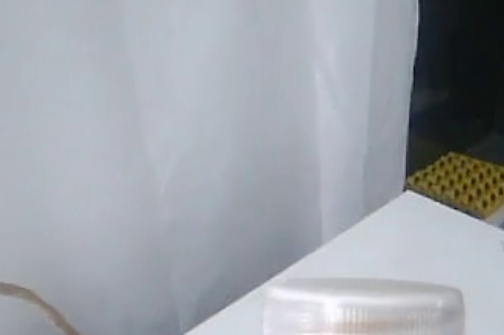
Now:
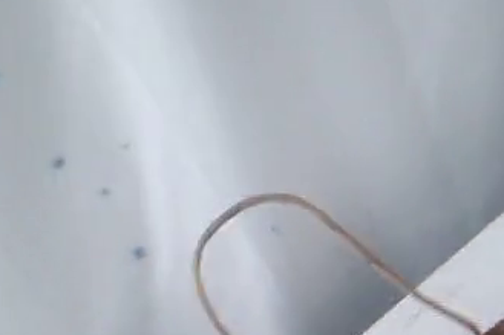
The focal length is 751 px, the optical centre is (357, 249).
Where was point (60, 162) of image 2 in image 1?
out of view
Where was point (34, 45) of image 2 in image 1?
out of view
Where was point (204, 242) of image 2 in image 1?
out of view
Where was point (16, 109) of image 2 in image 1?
out of view
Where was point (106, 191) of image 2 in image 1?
out of view
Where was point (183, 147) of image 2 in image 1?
out of view
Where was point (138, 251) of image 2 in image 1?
out of view
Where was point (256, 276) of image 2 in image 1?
out of view
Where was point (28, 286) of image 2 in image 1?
out of view
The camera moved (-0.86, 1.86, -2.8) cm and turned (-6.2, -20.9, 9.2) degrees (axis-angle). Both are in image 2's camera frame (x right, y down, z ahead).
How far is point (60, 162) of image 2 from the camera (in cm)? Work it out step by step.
Same point in image 1: out of view, so can't triangulate
Depth by eye ≈ 55.5 cm
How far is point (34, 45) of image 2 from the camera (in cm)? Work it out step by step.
Same point in image 1: out of view, so can't triangulate
Depth by eye ≈ 51.5 cm
